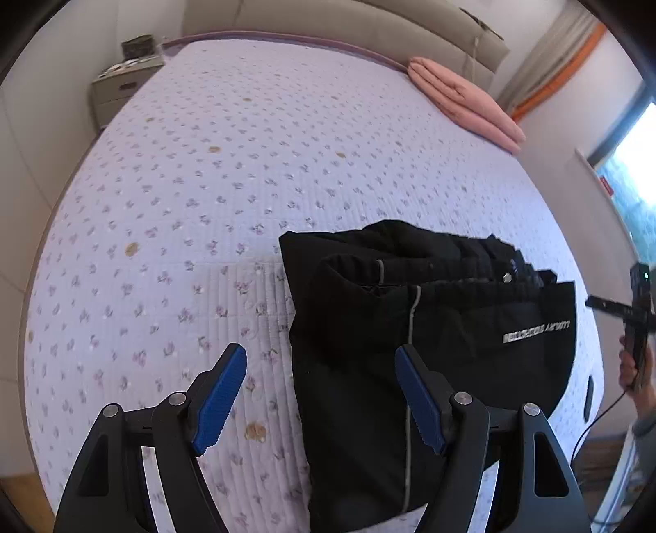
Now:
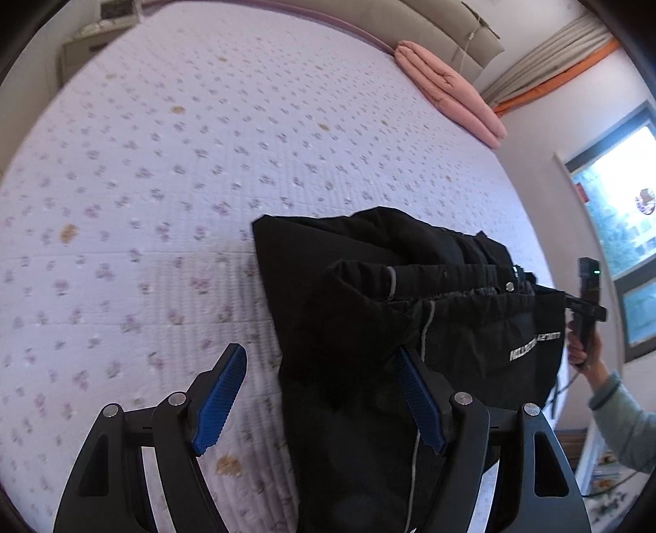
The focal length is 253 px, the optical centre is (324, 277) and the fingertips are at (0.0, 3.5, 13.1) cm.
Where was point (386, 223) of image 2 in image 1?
[390, 232]
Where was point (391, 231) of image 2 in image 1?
[395, 238]
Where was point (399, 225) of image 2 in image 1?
[402, 233]
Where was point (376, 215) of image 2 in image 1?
[383, 226]
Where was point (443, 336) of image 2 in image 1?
[430, 316]
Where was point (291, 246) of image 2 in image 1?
[310, 253]
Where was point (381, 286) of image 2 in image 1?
[372, 275]
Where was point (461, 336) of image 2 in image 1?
[448, 317]
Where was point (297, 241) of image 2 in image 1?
[314, 251]
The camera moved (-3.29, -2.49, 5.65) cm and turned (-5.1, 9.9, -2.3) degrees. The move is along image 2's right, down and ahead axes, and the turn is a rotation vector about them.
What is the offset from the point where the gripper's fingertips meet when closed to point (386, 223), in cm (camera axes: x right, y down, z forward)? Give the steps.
Match in image 1: (390, 232)
Lens distortion: small
Without the rotation = (390, 232) rotated by (5.1, -9.9, 2.3) degrees = (348, 212)
Parallax in x = 348 - 386 = -38 px
Pixels from centre = 348 - 324 = 24 px
Depth = (focal length · move right - pixels from centre · move ahead) / parallax = (253 · (-3.29) - 24 · 5.65) / (-38) = (-832.37 - 135.6) / (-38) = -967.97 / (-38) = 25.5 cm
Right of the camera ≈ 6.4 cm
Down from the camera ≈ -5.7 cm
Offset = (right, down, depth) - fingertips = (6.4, -5.7, 25.5) - (0.0, 3.5, 13.1) = (6.4, -9.2, 12.4) cm
Between the fingers? no
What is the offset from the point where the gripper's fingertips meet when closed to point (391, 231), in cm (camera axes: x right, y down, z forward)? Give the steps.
Match in image 1: (395, 238)
Lens distortion: small
Without the rotation = (395, 238) rotated by (5.1, -9.9, 2.3) degrees = (352, 218)
Parallax in x = 352 - 391 = -39 px
Pixels from centre = 352 - 324 = 28 px
Depth = (focal length · move right - pixels from centre · move ahead) / parallax = (253 · (-3.29) - 28 · 5.65) / (-39) = (-832.37 - 158.2) / (-39) = -990.57 / (-39) = 25.4 cm
Right of the camera ≈ 7.0 cm
Down from the camera ≈ -4.8 cm
Offset = (right, down, depth) - fingertips = (7.0, -4.8, 25.4) - (0.0, 3.5, 13.1) = (7.0, -8.3, 12.3) cm
Between the fingers? no
